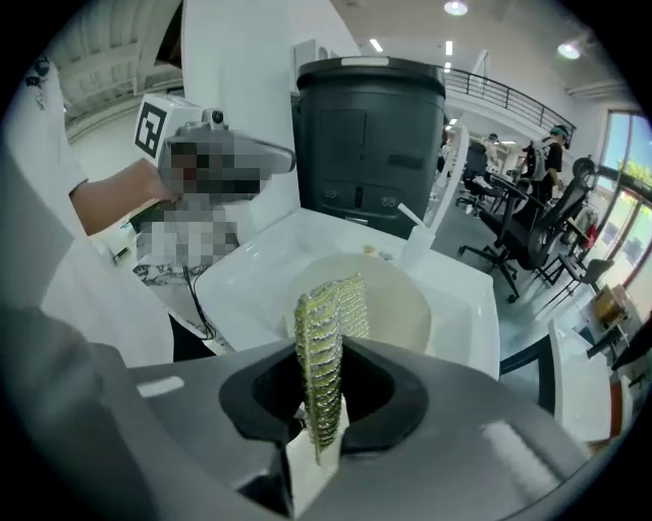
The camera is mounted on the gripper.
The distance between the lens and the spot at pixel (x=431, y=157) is 39.7cm.
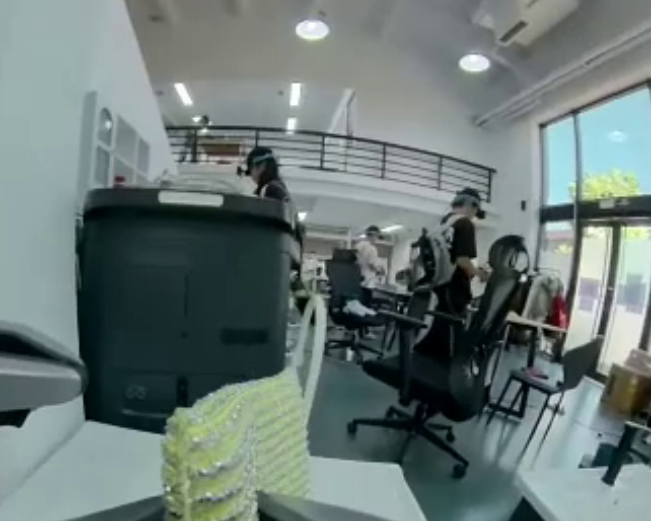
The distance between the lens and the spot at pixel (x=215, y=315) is 64.1cm.
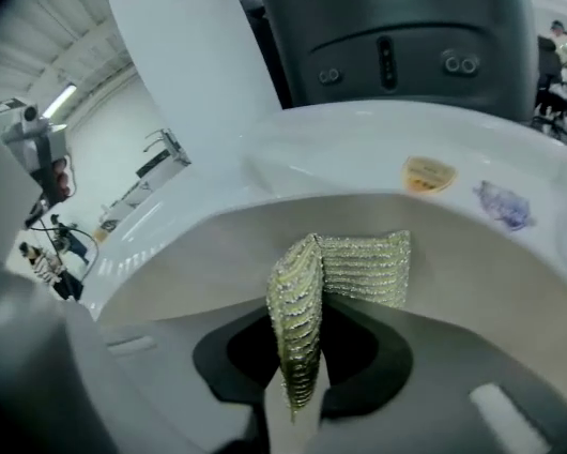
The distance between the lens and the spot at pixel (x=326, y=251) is 9.6cm.
